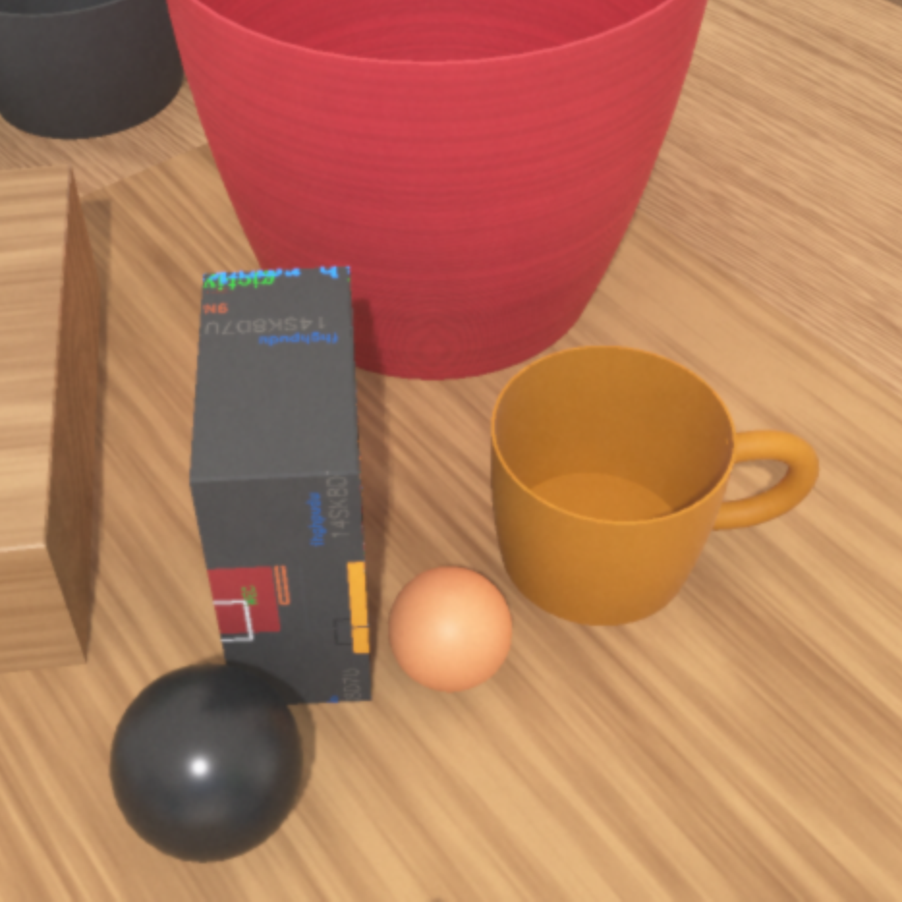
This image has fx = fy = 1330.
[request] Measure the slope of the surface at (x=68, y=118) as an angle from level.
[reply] 74 deg
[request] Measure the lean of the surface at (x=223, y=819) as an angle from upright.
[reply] 25 deg
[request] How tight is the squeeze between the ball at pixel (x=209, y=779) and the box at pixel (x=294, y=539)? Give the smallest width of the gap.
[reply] 6 millimetres
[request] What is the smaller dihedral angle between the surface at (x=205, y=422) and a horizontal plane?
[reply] 2 deg
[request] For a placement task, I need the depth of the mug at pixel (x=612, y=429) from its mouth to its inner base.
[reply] 60 millimetres
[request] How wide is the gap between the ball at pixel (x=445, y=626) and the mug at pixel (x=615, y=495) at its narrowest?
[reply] 14 millimetres
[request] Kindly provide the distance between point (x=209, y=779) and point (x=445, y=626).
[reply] 89 millimetres
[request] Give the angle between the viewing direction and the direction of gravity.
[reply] 42 deg
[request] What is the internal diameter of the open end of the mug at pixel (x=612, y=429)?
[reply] 75 millimetres
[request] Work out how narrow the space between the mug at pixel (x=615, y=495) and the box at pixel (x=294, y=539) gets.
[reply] 43 millimetres
